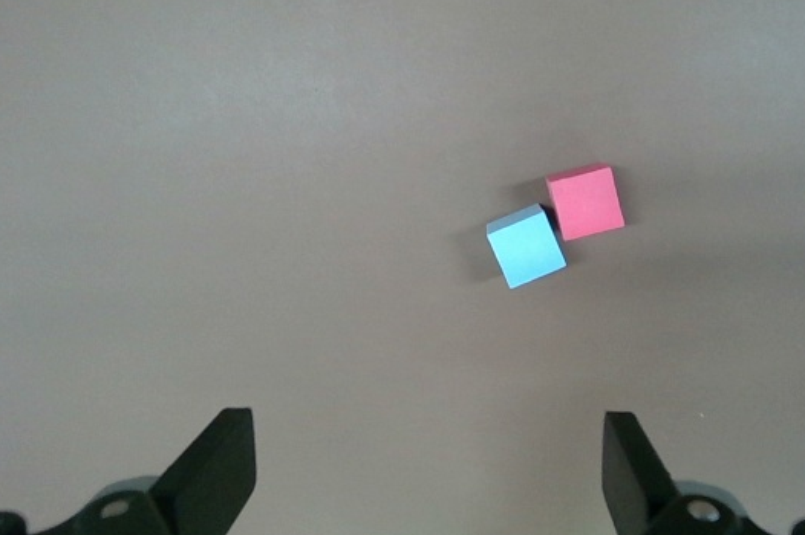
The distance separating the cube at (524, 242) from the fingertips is 420 mm.
